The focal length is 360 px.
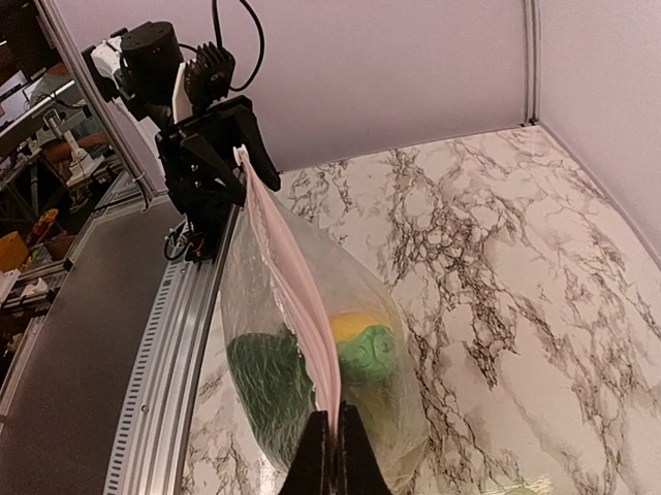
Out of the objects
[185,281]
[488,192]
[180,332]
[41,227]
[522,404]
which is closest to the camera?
[522,404]

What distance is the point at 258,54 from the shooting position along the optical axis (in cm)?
66.5

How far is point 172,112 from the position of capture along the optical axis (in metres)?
0.317

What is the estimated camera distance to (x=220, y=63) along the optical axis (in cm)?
24.2

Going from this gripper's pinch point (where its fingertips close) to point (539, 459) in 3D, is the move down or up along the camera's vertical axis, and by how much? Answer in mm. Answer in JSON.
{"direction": "down", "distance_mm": 172}

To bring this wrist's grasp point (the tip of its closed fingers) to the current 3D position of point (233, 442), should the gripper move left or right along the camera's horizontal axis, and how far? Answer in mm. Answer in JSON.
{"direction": "left", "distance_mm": 110}

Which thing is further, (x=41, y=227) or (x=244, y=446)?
(x=41, y=227)

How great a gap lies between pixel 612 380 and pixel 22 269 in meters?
1.849

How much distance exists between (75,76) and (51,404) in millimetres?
743

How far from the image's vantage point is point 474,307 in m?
0.433

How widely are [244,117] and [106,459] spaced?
507mm

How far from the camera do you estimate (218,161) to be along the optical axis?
0.290 m

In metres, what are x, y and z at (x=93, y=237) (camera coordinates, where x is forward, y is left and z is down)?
(0.872, 0.650, -0.022)

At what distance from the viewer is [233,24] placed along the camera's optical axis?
24.75 inches

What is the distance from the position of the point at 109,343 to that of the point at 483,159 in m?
0.801

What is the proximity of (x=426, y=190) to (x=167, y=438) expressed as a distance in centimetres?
58.3

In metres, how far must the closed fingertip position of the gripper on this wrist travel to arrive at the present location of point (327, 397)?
0.009

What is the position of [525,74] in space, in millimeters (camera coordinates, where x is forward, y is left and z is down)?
(680, -480, -403)

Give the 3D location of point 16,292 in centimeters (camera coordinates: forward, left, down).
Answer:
(77.9, 90.7, 14.0)

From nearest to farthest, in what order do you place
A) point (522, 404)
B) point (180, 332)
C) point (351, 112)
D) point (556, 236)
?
point (522, 404)
point (556, 236)
point (180, 332)
point (351, 112)

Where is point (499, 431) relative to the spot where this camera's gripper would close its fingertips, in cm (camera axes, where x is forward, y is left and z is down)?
(22.1, -19.0, 14.9)

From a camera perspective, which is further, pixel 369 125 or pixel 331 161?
pixel 331 161

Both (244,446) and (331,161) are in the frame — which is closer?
(244,446)

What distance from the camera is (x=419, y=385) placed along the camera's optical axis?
1.262 feet

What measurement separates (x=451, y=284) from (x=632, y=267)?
0.950 feet

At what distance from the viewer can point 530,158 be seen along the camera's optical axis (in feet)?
2.010

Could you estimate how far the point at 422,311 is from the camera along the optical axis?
45.3 centimetres
